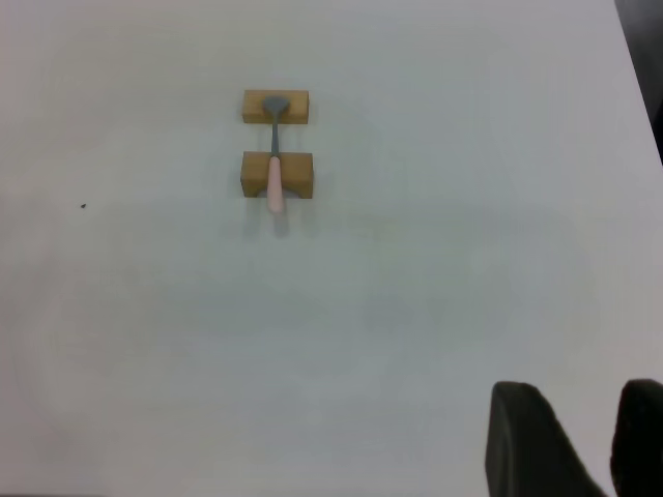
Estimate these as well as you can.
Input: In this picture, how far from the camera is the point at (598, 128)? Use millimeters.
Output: 588 mm
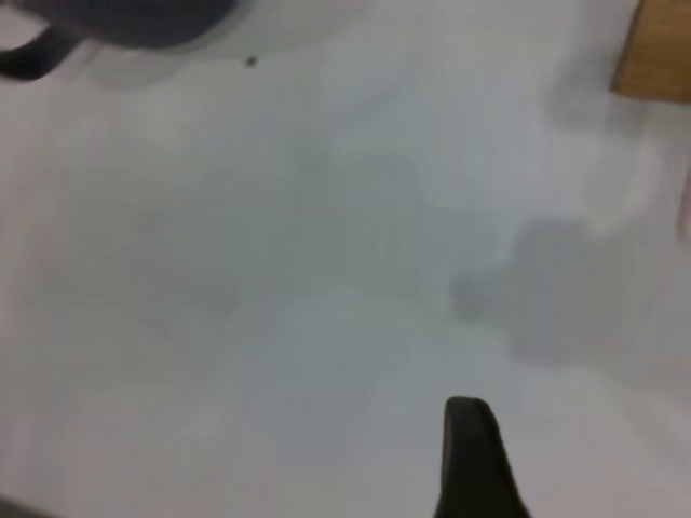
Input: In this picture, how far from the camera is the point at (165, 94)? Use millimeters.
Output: 297 mm
